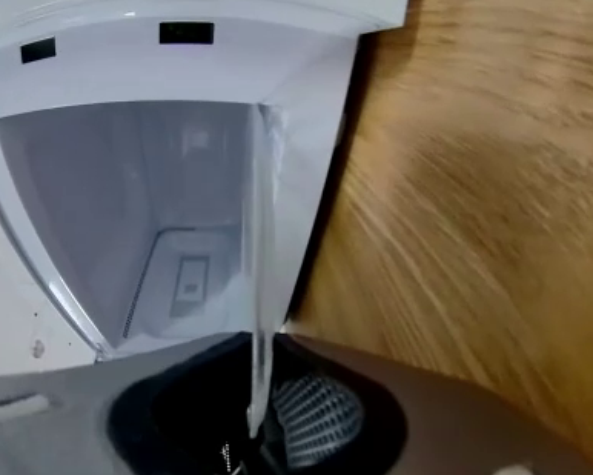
Question: Please tell me the depth of the point at (357, 337) as seen from the camera. [cm]
Answer: About 12.5cm

Question: How far is the point at (146, 254) away from the point at (298, 295) in cm?
Answer: About 28.0cm

Question: Let me know the depth of the point at (298, 295). [cm]
Answer: About 22.1cm

Question: Find the distance between the point at (146, 254) and the camera. [cm]
Answer: About 34.0cm

